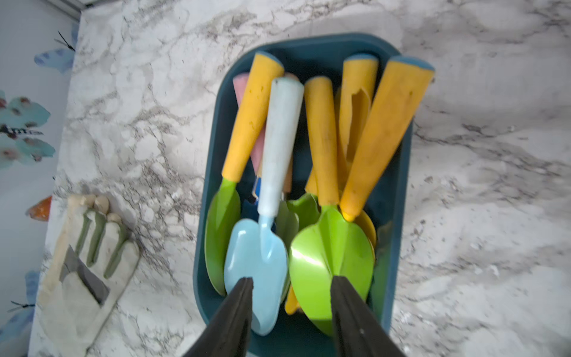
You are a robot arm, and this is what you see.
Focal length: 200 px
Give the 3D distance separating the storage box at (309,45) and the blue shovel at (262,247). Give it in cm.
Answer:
About 16.2 cm
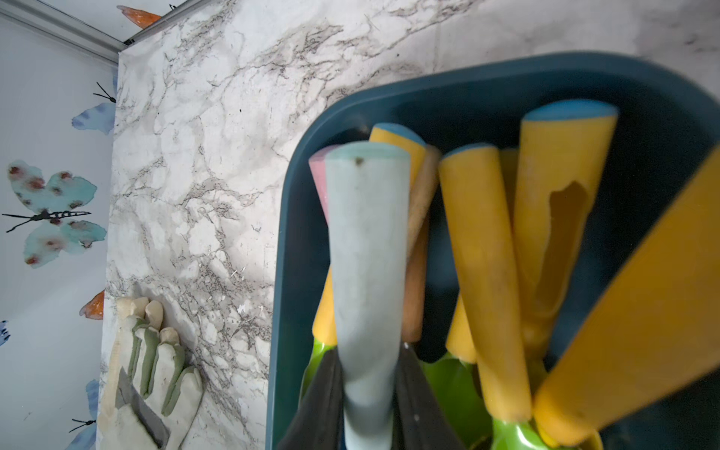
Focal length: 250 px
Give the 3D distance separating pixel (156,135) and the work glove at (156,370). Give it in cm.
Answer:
About 27.7 cm
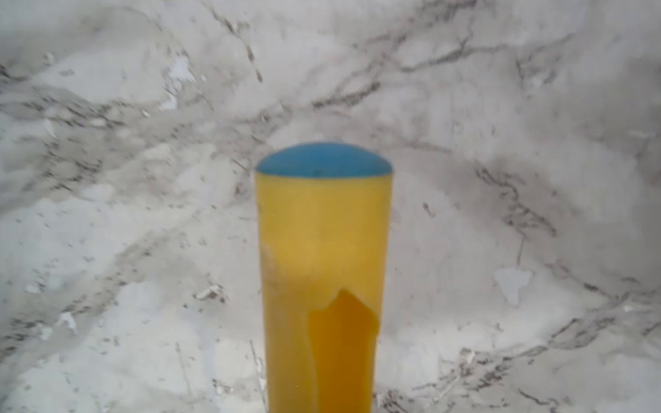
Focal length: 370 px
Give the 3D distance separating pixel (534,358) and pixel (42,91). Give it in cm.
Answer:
About 23.7 cm
